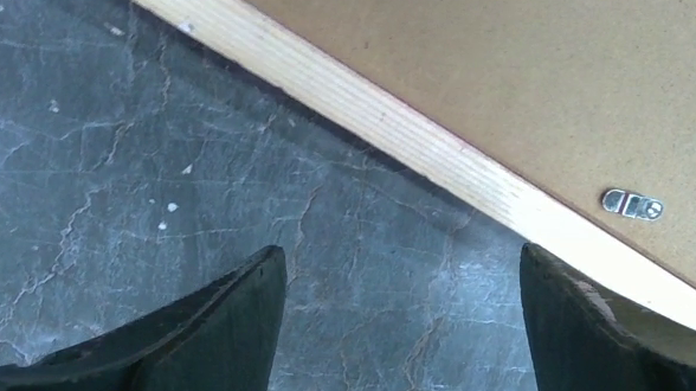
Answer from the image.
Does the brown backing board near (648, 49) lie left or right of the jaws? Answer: right
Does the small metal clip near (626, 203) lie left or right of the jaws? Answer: right
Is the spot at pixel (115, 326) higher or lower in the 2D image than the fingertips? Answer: lower
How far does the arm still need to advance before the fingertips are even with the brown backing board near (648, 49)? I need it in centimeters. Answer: 5.6
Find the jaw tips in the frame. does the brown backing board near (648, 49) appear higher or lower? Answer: higher
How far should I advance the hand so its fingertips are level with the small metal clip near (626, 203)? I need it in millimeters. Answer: 25
